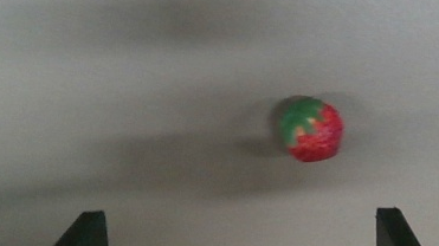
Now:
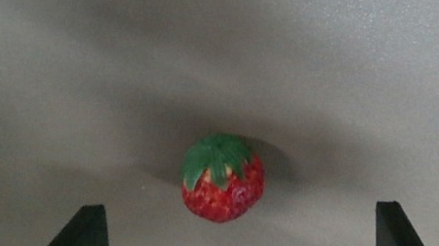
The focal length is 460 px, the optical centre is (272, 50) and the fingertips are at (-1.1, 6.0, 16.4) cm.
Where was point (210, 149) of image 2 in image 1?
[290, 114]
